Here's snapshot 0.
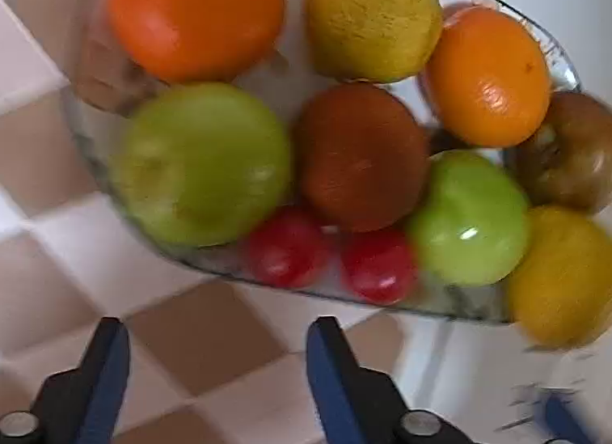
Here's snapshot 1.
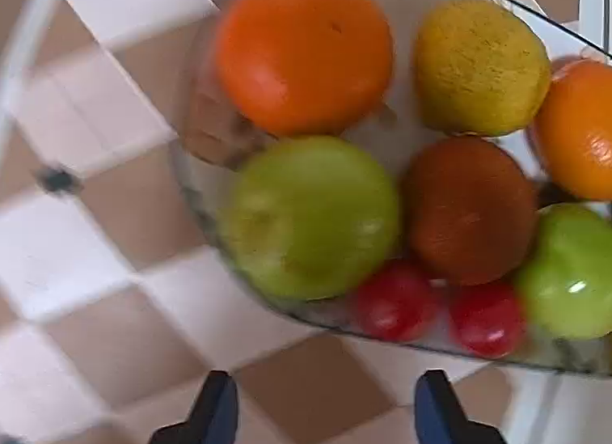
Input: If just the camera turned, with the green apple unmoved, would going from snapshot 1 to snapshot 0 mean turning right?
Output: Yes
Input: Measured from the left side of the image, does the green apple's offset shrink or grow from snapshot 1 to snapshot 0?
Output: Shrink
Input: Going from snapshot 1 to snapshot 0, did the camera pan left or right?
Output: Right
